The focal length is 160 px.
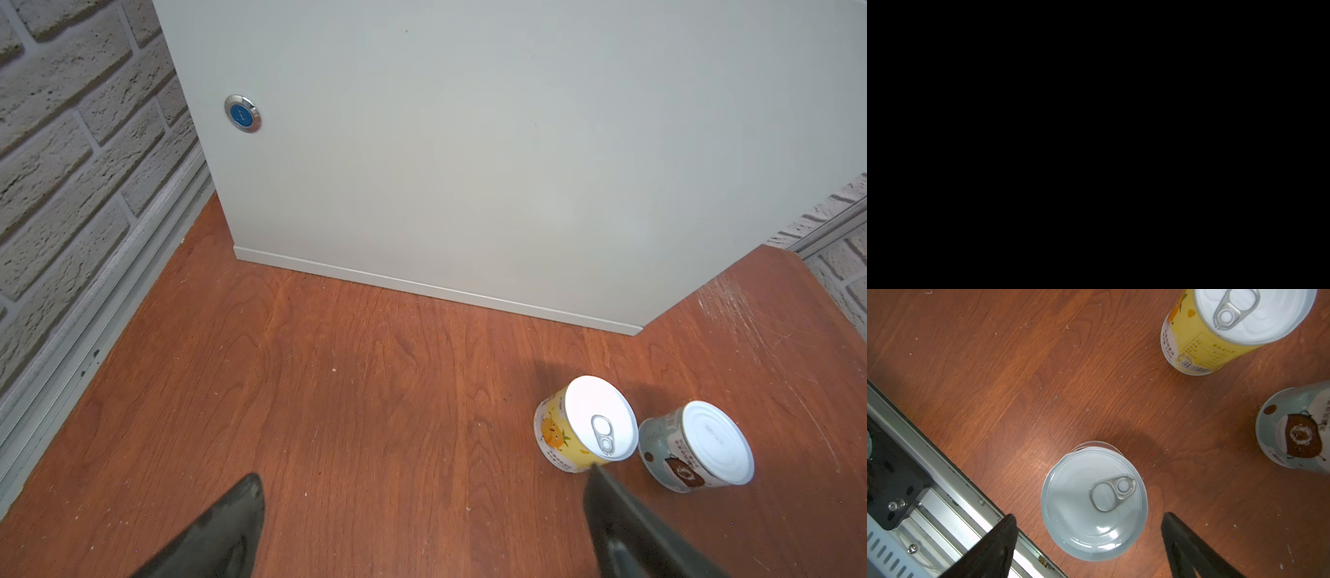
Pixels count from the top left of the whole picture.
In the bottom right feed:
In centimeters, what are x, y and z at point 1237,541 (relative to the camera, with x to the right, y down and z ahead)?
(15.1, 10.7, 16.5)

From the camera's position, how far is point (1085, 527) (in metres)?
0.116

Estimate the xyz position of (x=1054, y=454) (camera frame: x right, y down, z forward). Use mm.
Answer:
(-37, 25, 179)

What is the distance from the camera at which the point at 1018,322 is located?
183 millimetres

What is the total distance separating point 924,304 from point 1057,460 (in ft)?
0.769

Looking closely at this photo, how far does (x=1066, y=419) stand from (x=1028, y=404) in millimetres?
46

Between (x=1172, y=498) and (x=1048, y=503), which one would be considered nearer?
(x=1048, y=503)

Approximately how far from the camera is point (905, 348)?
7.61 inches

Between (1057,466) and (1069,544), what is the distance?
0.052 meters

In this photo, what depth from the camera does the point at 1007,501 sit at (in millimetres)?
184

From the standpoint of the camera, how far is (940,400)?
0.623 ft

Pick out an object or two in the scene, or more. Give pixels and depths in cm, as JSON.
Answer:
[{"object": "aluminium rail", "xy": [949, 479], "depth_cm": 18.8}]

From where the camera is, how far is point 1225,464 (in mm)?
166

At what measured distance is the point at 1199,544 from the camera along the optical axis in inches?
2.66

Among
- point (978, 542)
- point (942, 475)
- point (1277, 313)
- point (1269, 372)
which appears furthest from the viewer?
point (942, 475)

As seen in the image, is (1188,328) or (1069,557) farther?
(1069,557)

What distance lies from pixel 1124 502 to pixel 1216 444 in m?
0.123

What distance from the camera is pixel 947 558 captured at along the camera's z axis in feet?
0.609
